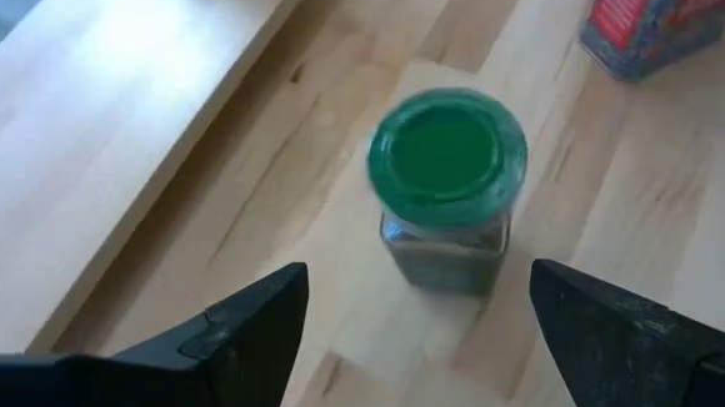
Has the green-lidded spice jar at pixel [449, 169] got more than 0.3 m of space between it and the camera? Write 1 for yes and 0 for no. 0
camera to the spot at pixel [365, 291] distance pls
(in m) ~0.211 m.
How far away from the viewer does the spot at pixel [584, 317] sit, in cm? ~8.0 cm.
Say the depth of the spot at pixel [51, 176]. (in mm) ~233 mm.
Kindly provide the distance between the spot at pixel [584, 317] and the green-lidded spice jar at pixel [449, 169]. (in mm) ~49 mm.
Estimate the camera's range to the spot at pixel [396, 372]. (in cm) ~19.2 cm.
